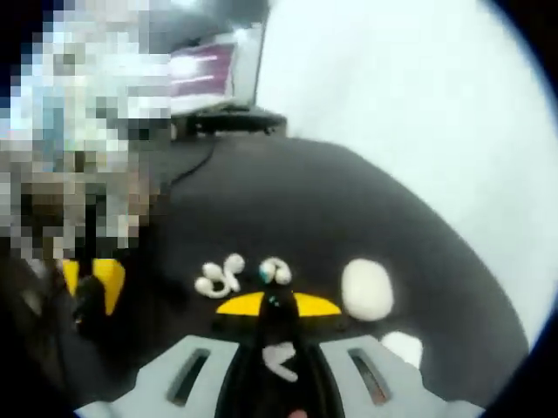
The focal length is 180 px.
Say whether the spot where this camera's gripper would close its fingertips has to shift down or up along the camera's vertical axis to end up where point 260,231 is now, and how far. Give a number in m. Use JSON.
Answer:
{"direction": "up", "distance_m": 0.030}

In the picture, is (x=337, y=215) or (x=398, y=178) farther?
(x=398, y=178)

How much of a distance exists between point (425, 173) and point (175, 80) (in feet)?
3.047

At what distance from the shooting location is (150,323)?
0.099 meters

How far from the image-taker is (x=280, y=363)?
0.093m

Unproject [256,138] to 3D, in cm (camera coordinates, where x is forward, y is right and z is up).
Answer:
(56.8, -7.3, 23.1)

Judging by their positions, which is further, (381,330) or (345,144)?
(345,144)

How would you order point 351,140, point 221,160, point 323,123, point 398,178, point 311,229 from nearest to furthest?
point 311,229 < point 221,160 < point 398,178 < point 351,140 < point 323,123

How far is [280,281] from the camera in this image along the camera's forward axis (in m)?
0.153

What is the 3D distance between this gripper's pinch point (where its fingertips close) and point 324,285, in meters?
0.049

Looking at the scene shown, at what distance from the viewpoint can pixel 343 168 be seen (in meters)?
0.438

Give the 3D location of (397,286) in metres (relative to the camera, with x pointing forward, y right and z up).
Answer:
(0.162, 0.131, -0.085)

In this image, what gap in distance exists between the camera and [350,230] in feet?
0.774

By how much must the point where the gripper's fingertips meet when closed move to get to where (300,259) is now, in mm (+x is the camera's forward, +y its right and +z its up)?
(57, 10, 3)

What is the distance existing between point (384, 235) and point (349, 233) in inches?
2.44

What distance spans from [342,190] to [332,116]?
21.76 inches

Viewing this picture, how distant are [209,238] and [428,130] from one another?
540mm

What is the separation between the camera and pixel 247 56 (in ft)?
5.089

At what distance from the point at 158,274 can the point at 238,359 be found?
13.5 cm

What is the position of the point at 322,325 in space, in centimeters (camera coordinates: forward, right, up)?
(6.8, 1.9, -5.1)

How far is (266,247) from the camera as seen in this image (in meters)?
0.192

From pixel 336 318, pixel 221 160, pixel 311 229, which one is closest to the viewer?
pixel 336 318

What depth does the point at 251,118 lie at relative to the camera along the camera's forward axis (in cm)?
113.5

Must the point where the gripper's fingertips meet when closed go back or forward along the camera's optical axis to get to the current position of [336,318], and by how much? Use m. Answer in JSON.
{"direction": "back", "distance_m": 0.054}

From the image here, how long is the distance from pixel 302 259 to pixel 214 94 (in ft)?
2.043

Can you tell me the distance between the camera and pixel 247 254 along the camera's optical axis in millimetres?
181

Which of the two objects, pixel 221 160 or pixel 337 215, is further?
pixel 221 160
